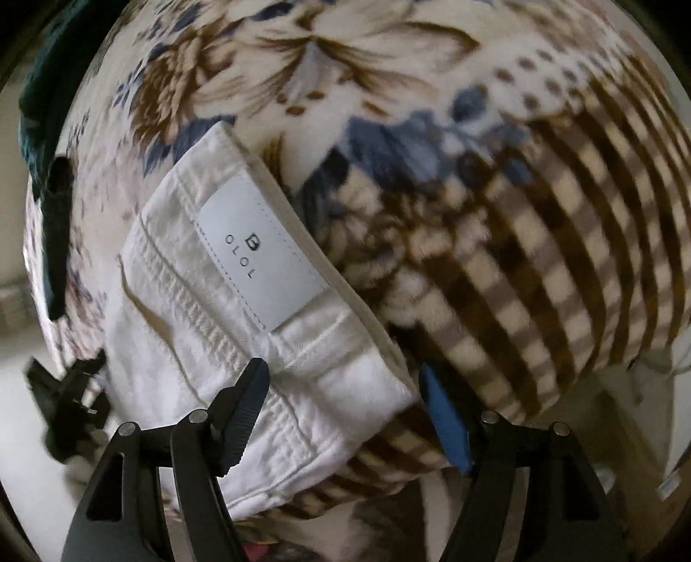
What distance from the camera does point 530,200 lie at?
0.11 metres

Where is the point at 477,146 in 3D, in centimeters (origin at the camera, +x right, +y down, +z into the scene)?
(6.9, -7.6, 10.9)

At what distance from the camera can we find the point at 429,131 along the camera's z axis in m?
0.12

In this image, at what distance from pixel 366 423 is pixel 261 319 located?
7.8 cm

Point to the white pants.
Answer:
[242,311]

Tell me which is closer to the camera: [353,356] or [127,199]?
[353,356]

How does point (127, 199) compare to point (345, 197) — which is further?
point (127, 199)

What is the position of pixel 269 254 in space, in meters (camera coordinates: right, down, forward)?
(-0.035, -0.019, 0.124)

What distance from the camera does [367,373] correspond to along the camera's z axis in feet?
0.41

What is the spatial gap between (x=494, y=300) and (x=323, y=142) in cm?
12.7

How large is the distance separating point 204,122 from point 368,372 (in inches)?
8.20

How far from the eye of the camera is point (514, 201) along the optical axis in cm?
10.9

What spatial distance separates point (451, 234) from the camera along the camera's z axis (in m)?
0.12

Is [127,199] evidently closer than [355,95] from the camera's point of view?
No

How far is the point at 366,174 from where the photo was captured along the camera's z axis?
130mm

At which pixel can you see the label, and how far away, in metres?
(259,251), 0.124 metres

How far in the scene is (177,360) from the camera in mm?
154

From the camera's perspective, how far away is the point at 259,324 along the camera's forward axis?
0.13m

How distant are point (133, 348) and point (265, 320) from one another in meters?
0.15
